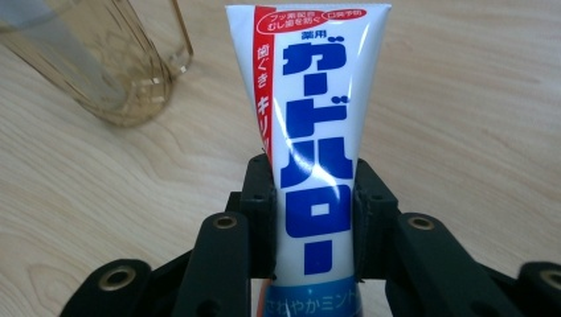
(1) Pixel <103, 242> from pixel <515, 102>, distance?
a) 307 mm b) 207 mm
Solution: a) 307 mm
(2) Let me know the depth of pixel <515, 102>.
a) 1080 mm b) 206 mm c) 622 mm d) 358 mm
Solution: b) 206 mm
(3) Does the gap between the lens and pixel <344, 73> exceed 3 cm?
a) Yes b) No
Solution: a) Yes
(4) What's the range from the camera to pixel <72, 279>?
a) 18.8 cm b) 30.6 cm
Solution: a) 18.8 cm
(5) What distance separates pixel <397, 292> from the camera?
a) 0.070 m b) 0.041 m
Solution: a) 0.070 m
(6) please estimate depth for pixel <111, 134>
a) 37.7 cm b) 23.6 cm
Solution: b) 23.6 cm
